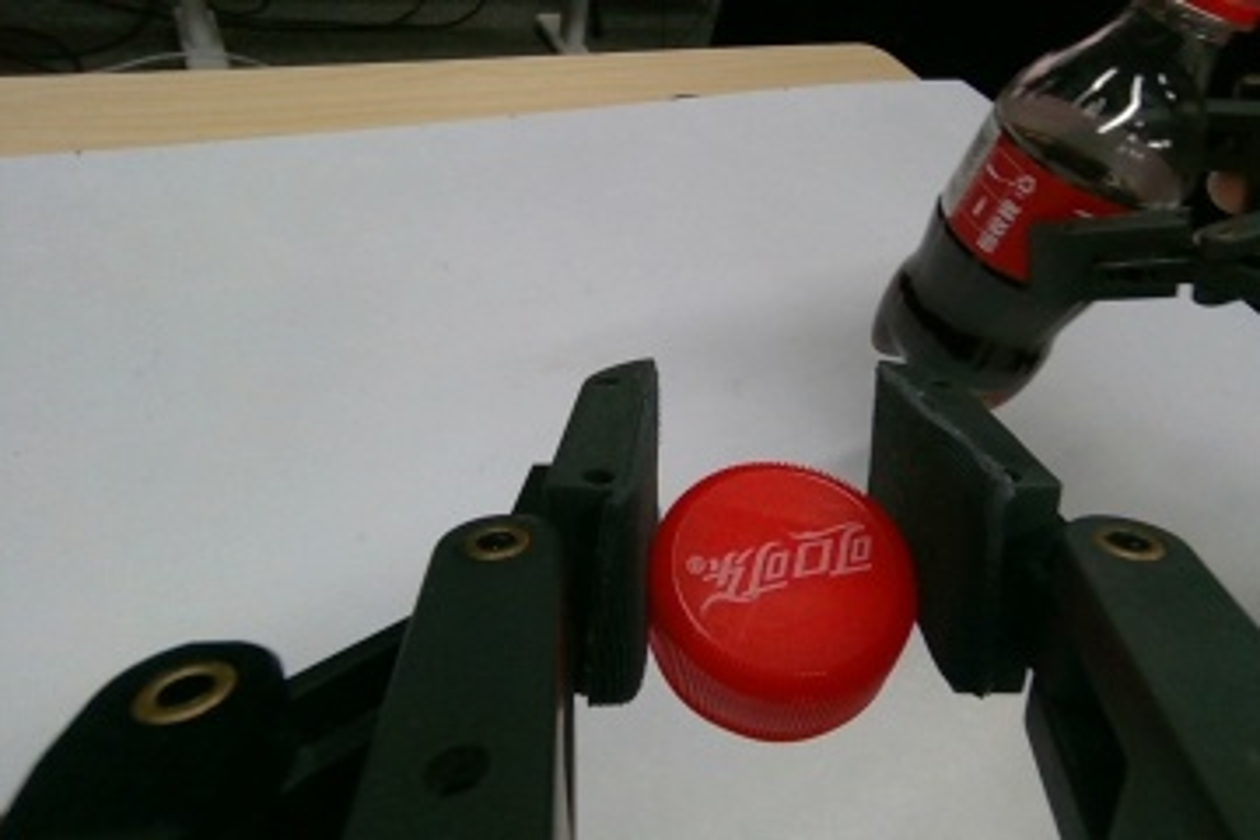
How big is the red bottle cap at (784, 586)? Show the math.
Physical span ≈ 3.2 cm
Edge pixels: (784, 463), (784, 740)
Span in pixels = 740 - 463 = 277 px
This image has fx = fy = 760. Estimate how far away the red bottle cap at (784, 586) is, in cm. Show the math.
Distance from the camera = focal length * physical span / span in pixels = 760 * 3.2 / 277 = 8.8 cm
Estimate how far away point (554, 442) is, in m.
0.29
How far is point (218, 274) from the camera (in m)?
0.29
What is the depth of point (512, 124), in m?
0.41
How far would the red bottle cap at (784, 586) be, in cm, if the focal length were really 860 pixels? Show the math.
Distance from the camera = focal length * physical span / span in pixels = 860 * 3.2 / 277 = 9.9 cm
